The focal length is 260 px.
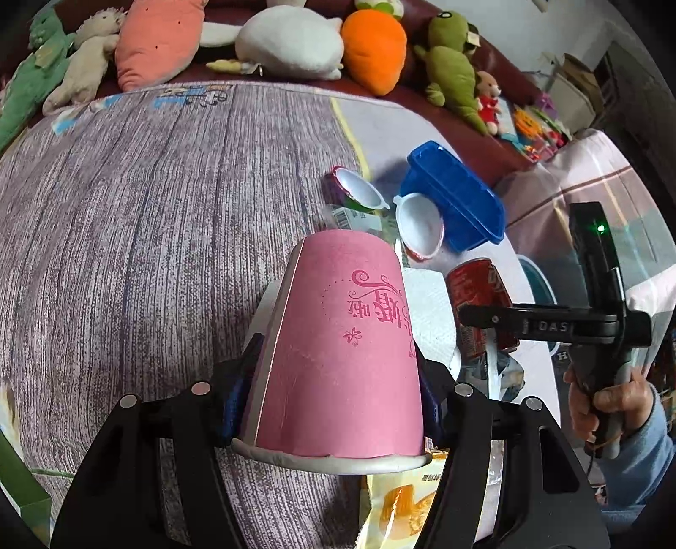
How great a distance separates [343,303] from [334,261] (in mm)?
22

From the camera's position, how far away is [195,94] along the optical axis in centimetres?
29.1

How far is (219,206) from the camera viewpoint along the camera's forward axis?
22.3cm

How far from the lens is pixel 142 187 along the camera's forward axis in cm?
20.3

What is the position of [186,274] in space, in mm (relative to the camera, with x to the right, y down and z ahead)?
(-115, 0, 184)

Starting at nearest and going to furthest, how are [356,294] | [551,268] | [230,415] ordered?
[230,415]
[356,294]
[551,268]

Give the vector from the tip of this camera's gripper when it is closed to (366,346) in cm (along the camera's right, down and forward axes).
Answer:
(1.2, -1.2, -5.0)

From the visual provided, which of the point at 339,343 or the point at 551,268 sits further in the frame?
the point at 551,268

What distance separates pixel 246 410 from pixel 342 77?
0.857 m

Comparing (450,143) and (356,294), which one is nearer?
(356,294)

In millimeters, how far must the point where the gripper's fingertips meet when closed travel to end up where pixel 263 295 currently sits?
83

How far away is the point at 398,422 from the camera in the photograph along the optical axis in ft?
0.216

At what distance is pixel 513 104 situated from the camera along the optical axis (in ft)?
3.391

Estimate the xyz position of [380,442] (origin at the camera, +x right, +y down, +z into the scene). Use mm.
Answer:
(14, 46, 60)

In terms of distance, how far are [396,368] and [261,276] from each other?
0.149m

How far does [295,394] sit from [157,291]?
16.0 centimetres

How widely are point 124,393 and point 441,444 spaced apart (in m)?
0.192

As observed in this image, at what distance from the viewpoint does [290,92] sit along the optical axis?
1.187 ft

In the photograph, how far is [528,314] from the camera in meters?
0.135

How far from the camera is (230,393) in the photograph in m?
0.074

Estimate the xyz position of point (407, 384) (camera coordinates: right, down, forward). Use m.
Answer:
(0.025, 0.036, 0.078)

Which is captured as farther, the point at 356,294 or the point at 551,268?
the point at 551,268

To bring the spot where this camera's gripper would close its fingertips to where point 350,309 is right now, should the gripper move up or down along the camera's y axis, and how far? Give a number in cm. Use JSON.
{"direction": "up", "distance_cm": 2.3}

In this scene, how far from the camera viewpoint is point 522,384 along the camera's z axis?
17.4cm

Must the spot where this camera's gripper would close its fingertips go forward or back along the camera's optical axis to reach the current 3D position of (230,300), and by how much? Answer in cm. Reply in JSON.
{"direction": "forward", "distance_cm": 5.7}

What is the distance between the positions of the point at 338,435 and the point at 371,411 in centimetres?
1.2

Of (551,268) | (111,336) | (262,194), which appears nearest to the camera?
(111,336)
